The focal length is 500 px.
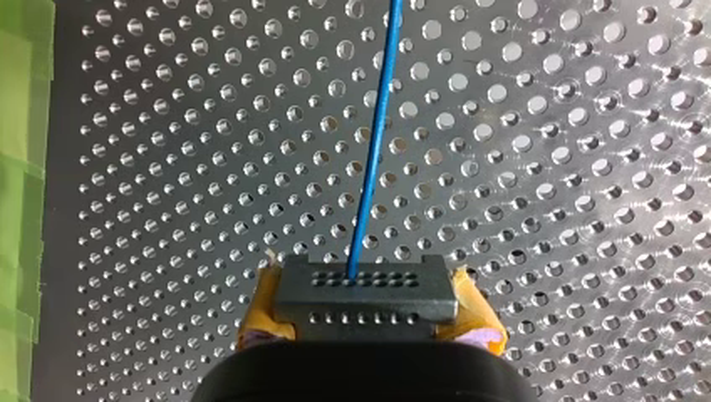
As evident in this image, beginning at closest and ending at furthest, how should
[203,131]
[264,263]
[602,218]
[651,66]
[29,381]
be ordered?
1. [651,66]
2. [602,218]
3. [203,131]
4. [264,263]
5. [29,381]

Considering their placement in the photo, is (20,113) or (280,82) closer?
(280,82)

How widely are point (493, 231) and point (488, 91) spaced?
0.076 m

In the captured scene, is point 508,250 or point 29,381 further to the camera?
point 29,381

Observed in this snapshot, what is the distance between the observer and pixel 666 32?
0.226m

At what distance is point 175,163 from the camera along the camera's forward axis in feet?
1.018

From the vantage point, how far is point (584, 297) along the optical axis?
0.916ft

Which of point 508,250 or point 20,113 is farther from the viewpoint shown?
point 20,113

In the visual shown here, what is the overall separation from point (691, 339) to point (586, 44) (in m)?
0.169

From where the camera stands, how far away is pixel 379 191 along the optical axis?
0.934 feet

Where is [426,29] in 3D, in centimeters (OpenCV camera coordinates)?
(3.4, -9.1, 24.8)

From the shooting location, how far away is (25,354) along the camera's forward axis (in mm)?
406

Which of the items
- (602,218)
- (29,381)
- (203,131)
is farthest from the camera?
(29,381)

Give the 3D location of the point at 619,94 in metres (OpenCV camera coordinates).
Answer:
(0.123, -0.057, 0.239)

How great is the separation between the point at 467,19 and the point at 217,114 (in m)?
0.146

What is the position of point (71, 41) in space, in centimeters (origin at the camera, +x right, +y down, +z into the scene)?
(-16.7, -10.2, 29.6)

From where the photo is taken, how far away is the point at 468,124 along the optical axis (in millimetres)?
260

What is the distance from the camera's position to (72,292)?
369 millimetres

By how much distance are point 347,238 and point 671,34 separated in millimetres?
189

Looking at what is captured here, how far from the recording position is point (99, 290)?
0.362 meters

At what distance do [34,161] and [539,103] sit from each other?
12.38 inches

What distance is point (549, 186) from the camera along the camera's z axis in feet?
0.859

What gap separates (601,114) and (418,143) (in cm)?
8.9
